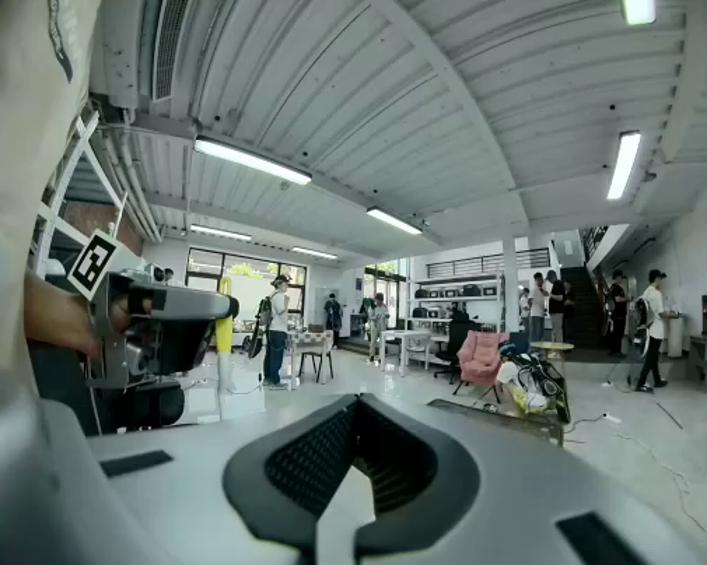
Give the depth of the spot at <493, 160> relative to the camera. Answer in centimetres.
Somewhere near 197.1 cm.
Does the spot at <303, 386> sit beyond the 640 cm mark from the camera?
nope
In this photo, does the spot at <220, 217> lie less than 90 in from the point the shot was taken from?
nope
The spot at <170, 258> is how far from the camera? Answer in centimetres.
Looks like 430.5 cm.
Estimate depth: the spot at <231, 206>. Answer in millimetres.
I'd estimate 3453 mm.
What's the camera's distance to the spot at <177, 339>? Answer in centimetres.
19.2 cm.
